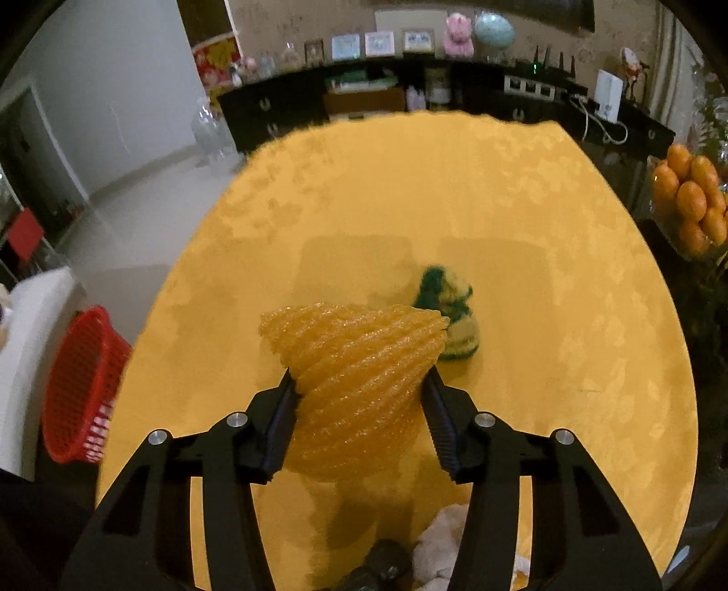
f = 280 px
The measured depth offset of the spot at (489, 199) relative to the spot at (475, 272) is 5.1 centimeters.
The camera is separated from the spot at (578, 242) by 20.6 centimeters.
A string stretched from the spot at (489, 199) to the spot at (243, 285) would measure 25.1 centimeters.
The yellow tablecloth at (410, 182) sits 28.2 centimeters from the camera.
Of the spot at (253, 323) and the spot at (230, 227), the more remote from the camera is the spot at (230, 227).
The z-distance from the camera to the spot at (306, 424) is 9.7 centimeters.
